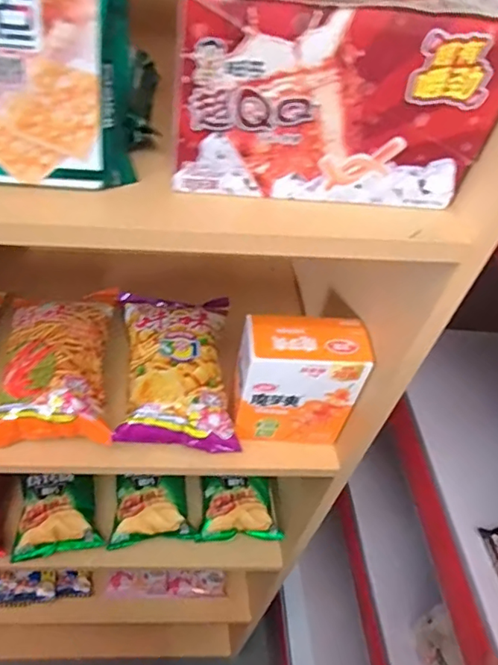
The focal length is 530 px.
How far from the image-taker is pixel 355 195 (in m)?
0.41

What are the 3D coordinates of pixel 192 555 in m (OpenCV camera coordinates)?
(-0.092, 0.364, 0.828)

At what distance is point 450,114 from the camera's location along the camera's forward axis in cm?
36.9

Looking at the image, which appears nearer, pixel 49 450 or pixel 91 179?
pixel 91 179

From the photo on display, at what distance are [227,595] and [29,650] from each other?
1.762 feet

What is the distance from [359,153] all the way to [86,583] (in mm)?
985

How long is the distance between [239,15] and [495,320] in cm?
88.3

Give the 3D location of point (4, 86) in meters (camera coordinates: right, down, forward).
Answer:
(-0.158, -0.158, 0.335)

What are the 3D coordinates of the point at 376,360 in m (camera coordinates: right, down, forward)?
(0.122, 0.030, 0.538)

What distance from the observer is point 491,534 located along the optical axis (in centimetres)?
69.5

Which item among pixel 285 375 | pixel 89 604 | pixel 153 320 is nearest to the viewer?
pixel 285 375

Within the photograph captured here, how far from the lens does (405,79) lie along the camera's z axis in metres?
0.35

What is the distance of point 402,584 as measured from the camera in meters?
0.91

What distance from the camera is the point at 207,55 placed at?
0.33 metres

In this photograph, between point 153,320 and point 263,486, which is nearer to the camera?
point 153,320

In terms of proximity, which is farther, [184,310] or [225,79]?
[184,310]

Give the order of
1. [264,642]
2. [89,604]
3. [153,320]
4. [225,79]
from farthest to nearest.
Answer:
[264,642]
[89,604]
[153,320]
[225,79]

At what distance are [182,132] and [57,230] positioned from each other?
106 mm

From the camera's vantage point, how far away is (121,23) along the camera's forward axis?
0.34 meters

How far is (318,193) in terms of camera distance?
1.323 feet

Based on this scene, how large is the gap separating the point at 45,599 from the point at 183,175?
96.4 cm

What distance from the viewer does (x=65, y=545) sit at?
0.76 meters

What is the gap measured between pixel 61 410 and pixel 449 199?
41.3 cm
